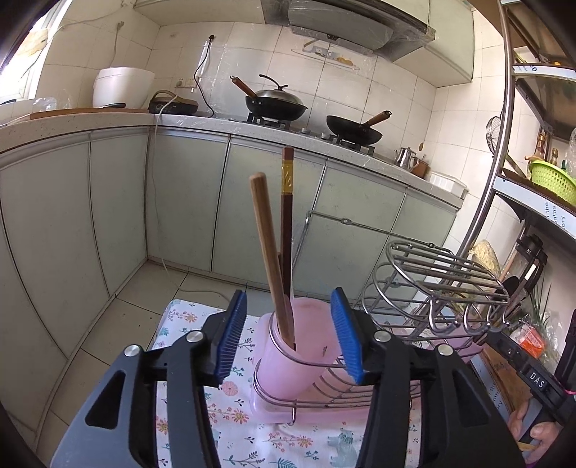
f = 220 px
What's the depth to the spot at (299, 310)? about 17cm
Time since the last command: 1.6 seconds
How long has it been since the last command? It has been 1.6 seconds.
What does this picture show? A kitchen with grey-green cabinets, pans on the stove, and a black gripper in front of a pink container holding wooden sticks in a metal rack.
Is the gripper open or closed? The gripper is open.
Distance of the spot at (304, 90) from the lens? about 116cm
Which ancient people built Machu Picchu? The Inca
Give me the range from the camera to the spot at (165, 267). about 103cm
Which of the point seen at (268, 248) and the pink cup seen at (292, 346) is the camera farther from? the pink cup
